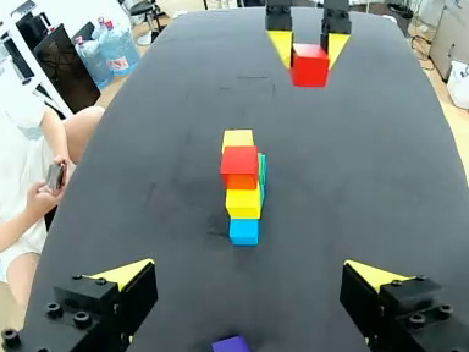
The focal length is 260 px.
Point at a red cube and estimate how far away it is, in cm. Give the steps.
Location: (239, 168)
Endpoints: (239, 147), (239, 188)
Apparent span = 188 - 147 = 41 px
True span ≈ 3.8 cm
Distance from the camera = focal length * true span / apparent span = 260 * 3.8 / 41 = 24.1 cm
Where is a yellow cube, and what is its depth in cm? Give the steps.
Location: (242, 202)
Endpoints: (226, 201), (260, 201)
Apparent span = 260 - 226 = 34 px
True span ≈ 3.2 cm
Distance from the camera = focal length * true span / apparent span = 260 * 3.2 / 34 = 24.5 cm
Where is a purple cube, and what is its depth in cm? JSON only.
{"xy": [231, 351], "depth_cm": 21.2}
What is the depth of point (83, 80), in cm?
160.2
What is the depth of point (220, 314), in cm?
26.0
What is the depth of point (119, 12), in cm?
179.3
